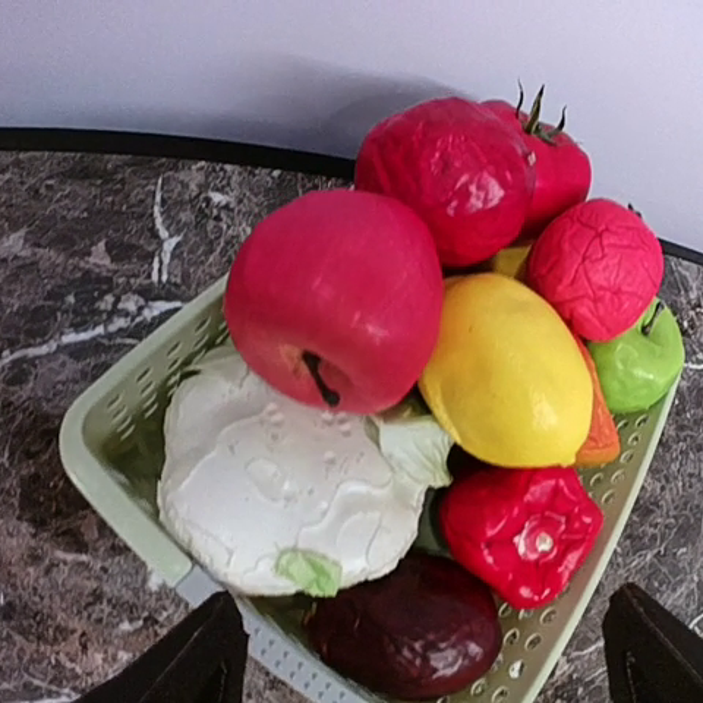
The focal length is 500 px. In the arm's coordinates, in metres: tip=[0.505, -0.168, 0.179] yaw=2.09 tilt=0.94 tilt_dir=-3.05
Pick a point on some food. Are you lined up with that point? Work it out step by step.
Food: at (501, 368)
Going straight down, the gripper lands at: (315, 594)
Offset right in the image ≈ 0.052 m
Offset up in the image ≈ 0.077 m
Image right, in the arm's axes = (cos(yaw), sin(yaw)) = (cos(2.09), sin(2.09)) = (-0.496, 0.868)
Image up, in the arm's axes = (-sin(yaw), cos(yaw)) = (-0.868, -0.496)
Move = offset right · image right + offset up · image up = 0.052 · (-0.496, 0.868) + 0.077 · (-0.868, -0.496) = (-0.093, 0.007) m
Goal = tip + move = (0.505, -0.168) + (-0.093, 0.007) = (0.412, -0.161) m
Length of the move = √((-0.093)² + 0.007²) = 0.093 m
Lined up (within 0.02 m)? 0.093 ≥ 0.02, so no
